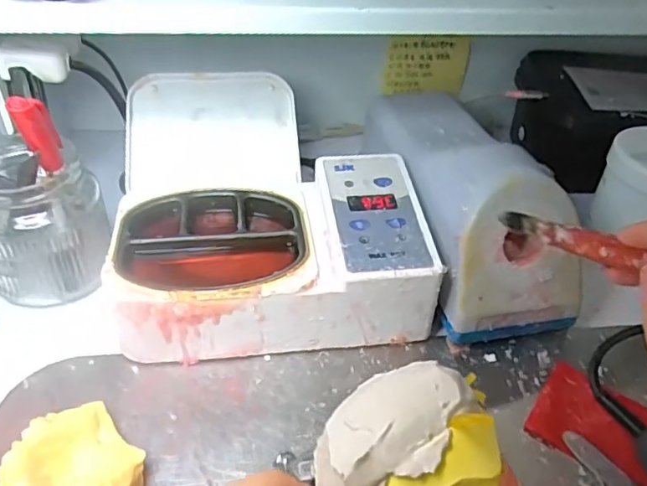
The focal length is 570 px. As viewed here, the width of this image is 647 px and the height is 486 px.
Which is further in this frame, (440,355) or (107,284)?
(440,355)

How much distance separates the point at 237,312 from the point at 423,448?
0.172 meters

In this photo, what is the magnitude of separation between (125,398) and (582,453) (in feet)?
0.805

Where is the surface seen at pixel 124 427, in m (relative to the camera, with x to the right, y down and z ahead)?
(-0.104, 0.097, 0.300)

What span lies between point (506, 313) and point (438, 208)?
0.247ft

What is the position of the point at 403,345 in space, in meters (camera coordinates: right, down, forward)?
(0.049, 0.063, 0.351)

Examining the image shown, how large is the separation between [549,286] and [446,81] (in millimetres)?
258

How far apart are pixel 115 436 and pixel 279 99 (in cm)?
27.0

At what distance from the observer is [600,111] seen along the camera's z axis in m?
0.465

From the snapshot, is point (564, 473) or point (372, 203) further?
point (372, 203)

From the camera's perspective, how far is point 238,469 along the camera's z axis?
0.937ft

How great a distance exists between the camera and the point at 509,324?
1.132 feet

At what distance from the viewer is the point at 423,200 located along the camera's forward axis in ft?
1.204

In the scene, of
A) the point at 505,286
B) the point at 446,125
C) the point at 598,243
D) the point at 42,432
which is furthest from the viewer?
the point at 446,125

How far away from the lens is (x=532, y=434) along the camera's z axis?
0.306 metres

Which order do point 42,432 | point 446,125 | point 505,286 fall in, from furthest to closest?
point 446,125
point 505,286
point 42,432

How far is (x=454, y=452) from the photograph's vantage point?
0.536ft

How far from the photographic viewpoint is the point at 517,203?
0.327m

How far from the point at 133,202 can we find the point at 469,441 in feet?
0.884

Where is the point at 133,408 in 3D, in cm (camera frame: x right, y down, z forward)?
(-10.3, 9.0, 31.0)

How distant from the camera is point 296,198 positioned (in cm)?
38.2

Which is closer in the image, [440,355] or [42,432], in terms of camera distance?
[42,432]

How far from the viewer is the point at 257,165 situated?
420 millimetres
